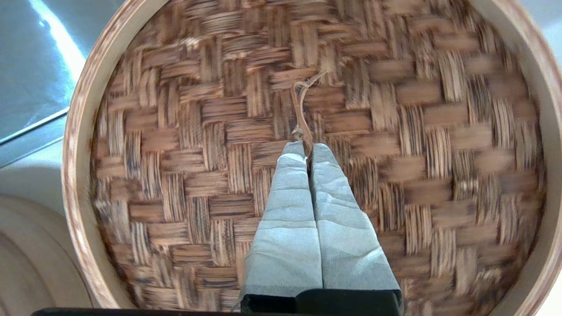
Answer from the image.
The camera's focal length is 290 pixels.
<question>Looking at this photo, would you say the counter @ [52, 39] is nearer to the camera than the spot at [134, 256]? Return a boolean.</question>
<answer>false</answer>
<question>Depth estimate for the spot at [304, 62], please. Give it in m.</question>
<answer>roughly 0.186 m</answer>
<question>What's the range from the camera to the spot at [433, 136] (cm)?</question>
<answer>roughly 16.2 cm</answer>
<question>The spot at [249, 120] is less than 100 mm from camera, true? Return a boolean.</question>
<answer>false</answer>
